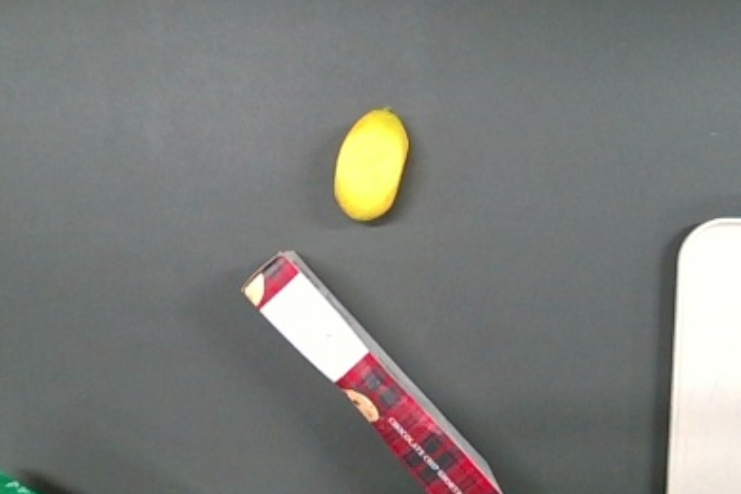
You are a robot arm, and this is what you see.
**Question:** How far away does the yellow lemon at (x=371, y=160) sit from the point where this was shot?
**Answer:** about 54.3 cm

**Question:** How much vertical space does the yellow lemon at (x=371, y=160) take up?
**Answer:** about 4.2 cm

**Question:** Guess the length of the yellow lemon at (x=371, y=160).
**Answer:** about 8.4 cm

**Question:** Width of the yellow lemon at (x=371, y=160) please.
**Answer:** about 4.8 cm

